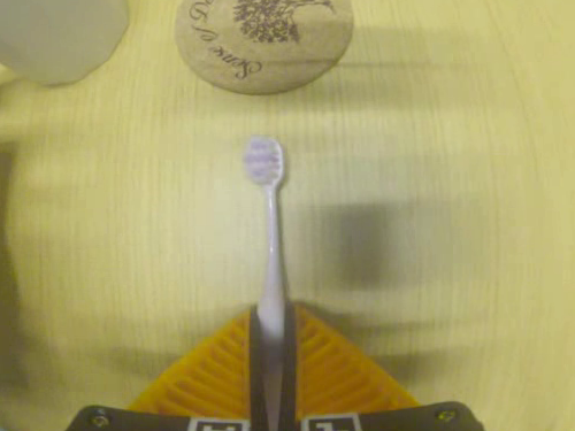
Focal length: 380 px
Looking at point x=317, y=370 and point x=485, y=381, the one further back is point x=485, y=381.
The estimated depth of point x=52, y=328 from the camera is 16.3 cm.
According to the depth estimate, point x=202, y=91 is 16.2 cm from the camera.
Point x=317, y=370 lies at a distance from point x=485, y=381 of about 10.6 cm.
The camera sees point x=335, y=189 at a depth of 15.7 cm.
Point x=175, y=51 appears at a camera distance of 16.4 cm.
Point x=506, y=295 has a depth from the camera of 15.0 cm.
